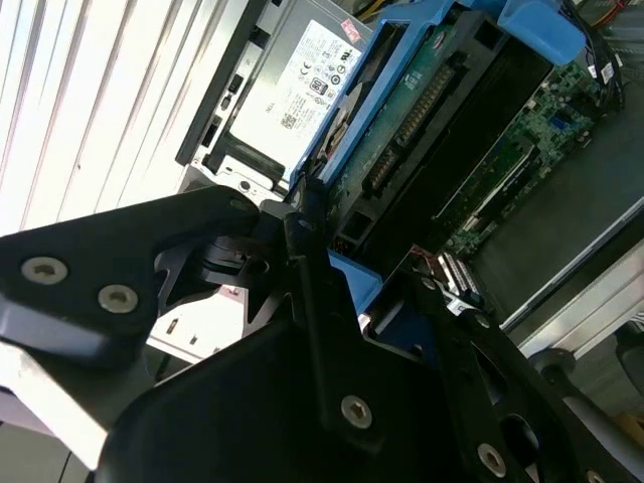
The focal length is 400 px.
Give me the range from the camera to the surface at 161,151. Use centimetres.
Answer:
48.3 cm.
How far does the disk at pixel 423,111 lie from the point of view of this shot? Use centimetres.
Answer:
12.3 cm.
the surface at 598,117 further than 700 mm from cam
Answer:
No.
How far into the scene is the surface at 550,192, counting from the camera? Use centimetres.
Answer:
44.4 cm.
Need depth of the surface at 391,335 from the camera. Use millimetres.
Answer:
122 mm.
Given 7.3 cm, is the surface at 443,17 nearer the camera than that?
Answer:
No.
